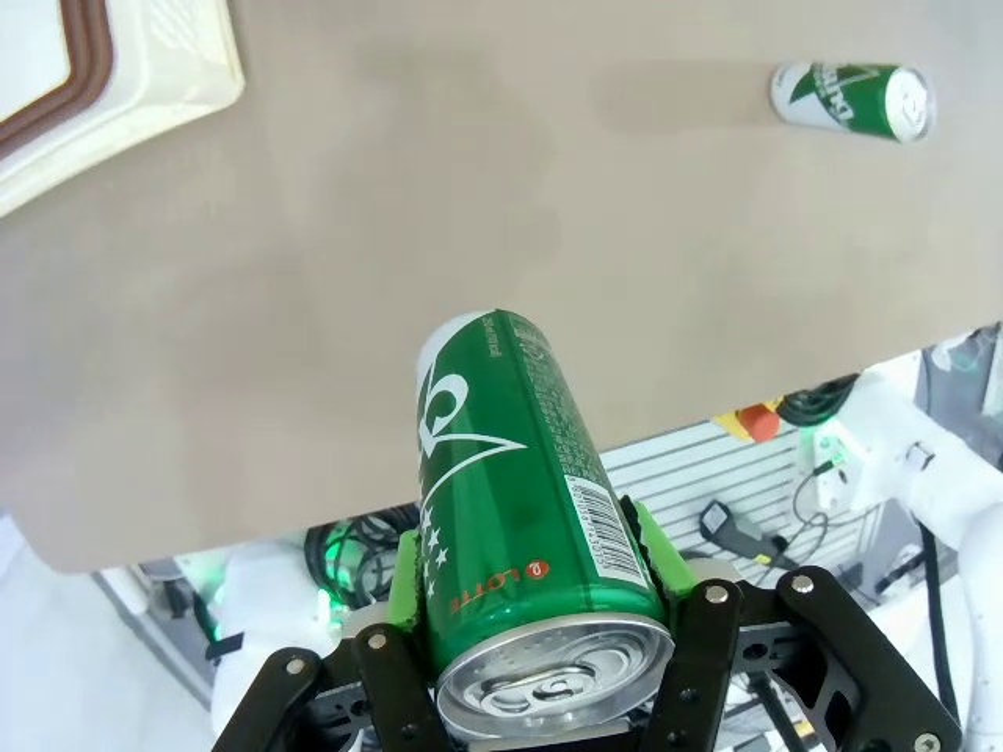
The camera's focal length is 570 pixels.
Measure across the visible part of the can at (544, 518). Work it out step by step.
Actual size ≈ 5.0 cm
Edges: (420, 536), (617, 508)
Size in the image = √((617 - 420)² + (536 - 508)²) = 199 px
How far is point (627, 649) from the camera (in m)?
0.11
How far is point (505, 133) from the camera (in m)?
0.36
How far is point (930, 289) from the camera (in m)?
0.48
